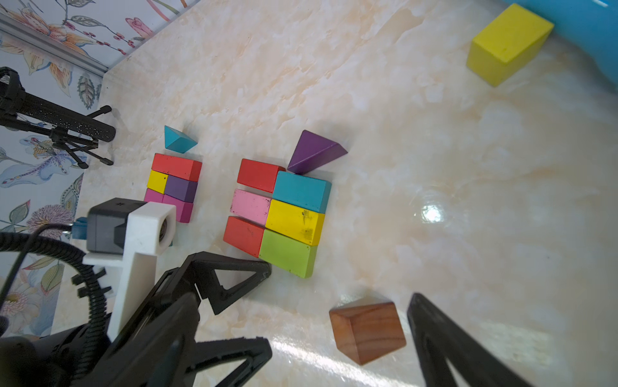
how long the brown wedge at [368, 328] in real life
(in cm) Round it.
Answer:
Around 6 cm long.
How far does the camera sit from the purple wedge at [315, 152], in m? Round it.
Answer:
I'd estimate 0.20 m.
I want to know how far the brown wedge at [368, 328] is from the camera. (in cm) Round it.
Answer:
It's 16 cm away.
